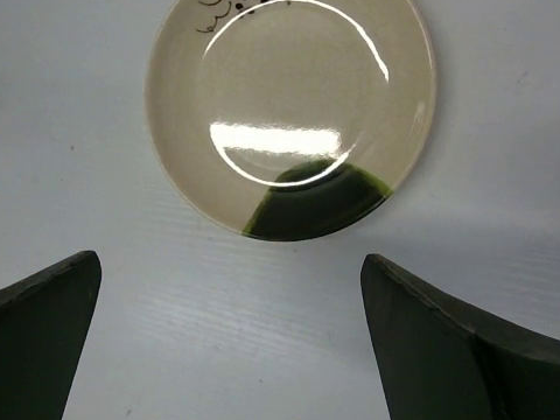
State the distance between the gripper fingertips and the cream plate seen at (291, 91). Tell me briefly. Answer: 128 millimeters in a straight line.
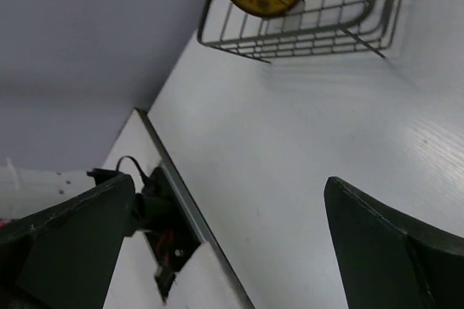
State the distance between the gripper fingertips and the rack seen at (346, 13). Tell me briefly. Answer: 362 millimeters in a straight line.
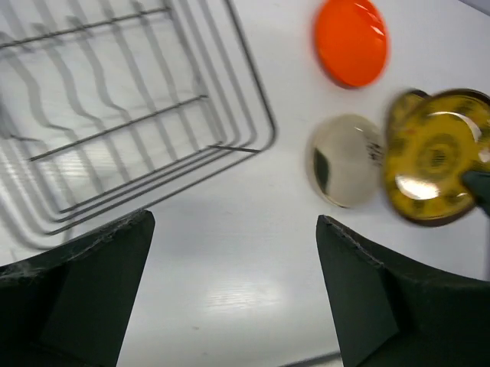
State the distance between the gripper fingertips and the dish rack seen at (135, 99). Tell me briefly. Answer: 276 millimeters in a straight line.
